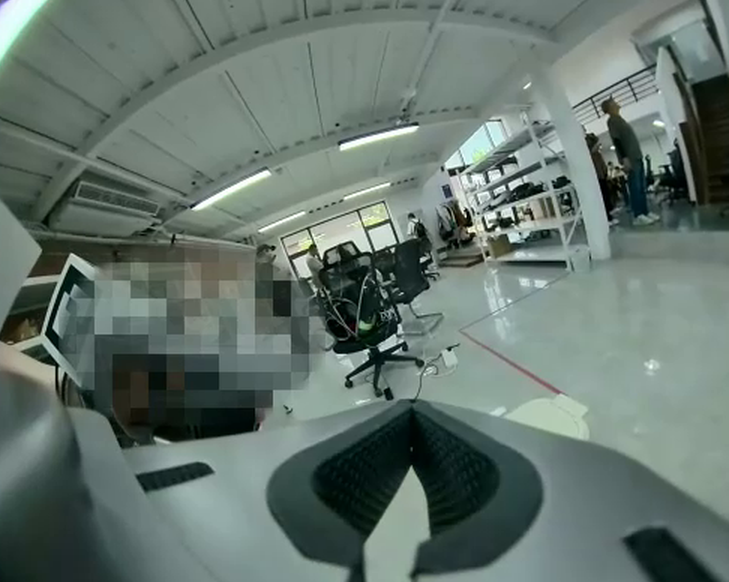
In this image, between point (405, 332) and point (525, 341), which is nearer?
point (525, 341)

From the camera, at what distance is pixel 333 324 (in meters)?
1.658

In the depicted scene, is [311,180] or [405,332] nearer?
[405,332]

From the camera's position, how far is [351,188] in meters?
4.833

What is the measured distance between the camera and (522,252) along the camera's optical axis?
2976 millimetres

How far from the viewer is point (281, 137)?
104.48 inches

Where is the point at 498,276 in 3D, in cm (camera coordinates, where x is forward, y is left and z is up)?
(301.0, -200.5, 22.1)

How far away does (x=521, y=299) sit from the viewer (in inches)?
78.79

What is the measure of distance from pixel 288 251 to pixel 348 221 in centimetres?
153.2

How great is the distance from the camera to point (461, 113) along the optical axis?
298.4 cm

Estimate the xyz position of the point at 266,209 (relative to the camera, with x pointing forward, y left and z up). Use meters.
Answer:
(4.781, 2.183, 1.754)

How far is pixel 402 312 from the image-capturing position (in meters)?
3.282

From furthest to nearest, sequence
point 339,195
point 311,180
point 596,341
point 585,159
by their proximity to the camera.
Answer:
point 339,195 > point 311,180 > point 585,159 > point 596,341

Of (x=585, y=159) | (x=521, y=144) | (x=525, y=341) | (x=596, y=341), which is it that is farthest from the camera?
(x=521, y=144)

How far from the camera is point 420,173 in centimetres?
483.7

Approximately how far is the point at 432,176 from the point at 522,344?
4662 mm

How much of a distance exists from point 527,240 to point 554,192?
177.5 centimetres

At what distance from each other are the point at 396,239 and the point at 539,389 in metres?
4.471

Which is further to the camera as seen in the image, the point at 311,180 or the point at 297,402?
the point at 311,180

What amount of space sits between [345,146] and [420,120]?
1361 millimetres

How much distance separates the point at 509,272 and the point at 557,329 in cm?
199.4

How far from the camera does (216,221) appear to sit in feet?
14.088

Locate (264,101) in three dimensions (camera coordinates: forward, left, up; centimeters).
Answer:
(191.8, 111.7, 191.9)
